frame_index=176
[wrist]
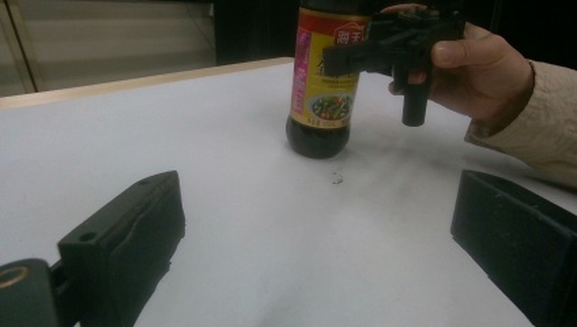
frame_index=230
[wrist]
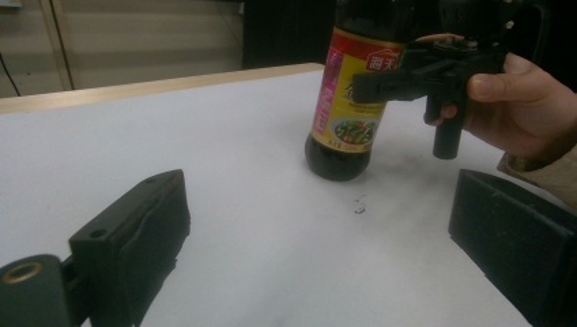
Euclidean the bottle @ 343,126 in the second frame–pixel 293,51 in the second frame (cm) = 121
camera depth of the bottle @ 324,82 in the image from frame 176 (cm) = 25
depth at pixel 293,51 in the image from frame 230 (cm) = 136
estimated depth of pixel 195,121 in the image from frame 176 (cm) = 33
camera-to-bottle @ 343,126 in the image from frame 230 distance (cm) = 25
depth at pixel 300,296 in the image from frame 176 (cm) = 17
